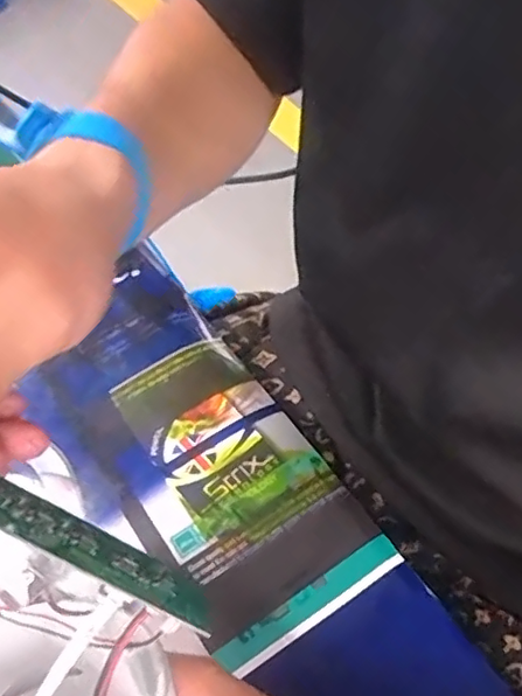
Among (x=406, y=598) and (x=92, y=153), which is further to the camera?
(x=406, y=598)

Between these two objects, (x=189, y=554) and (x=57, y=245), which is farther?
(x=189, y=554)

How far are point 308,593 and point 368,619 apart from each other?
0.028 meters

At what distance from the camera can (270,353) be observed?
447mm

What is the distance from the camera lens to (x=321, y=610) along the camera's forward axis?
27.5 centimetres

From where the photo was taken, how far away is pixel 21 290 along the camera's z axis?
167 millimetres

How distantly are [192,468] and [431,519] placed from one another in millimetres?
153

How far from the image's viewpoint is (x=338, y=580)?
0.281 metres

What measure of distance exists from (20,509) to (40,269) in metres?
0.060

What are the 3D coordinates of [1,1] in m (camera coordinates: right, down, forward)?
(-0.743, -0.986, 2.071)

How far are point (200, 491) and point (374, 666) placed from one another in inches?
4.41

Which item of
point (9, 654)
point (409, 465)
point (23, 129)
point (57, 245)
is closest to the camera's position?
point (57, 245)

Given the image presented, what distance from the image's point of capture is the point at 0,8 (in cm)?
206.1

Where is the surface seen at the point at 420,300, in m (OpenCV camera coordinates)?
(0.079, -0.022, 0.322)

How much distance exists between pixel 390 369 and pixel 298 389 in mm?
94

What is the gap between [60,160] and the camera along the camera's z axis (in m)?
0.212

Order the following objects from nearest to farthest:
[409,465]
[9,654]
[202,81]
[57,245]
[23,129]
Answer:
[57,245] < [9,654] < [23,129] < [202,81] < [409,465]

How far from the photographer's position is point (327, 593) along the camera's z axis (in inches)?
10.95

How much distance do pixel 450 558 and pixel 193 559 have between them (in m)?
0.170

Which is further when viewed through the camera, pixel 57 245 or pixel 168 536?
pixel 168 536

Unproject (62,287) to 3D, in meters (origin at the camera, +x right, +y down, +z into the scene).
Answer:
(-0.051, -0.015, 0.175)

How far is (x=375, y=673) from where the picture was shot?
26.9 cm

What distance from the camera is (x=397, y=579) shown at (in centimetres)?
28.0
